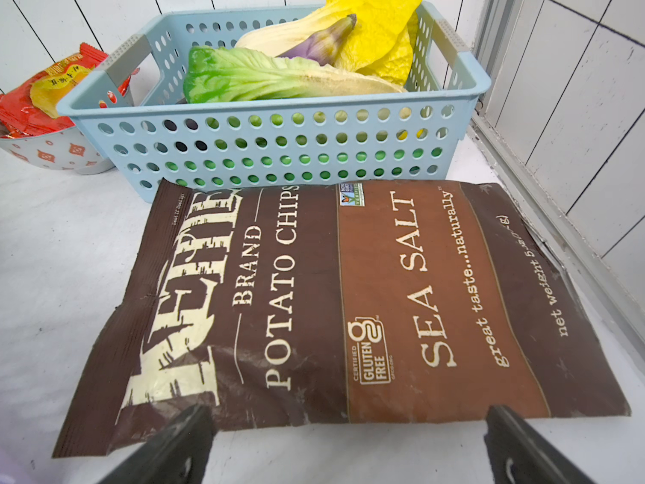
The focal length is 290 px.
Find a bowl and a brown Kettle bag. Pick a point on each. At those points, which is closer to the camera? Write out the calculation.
Bowl: pixel (51, 154), depth ~ 23.5 cm
Brown Kettle bag: pixel (326, 302), depth ~ 16.3 cm
Comparison: 16.3 < 23.5
Closer: brown Kettle bag
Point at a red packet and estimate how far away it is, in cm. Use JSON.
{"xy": [37, 93], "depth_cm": 25.6}
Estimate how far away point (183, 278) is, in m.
0.170
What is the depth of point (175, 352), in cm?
14.6
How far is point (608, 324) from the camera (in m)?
0.192
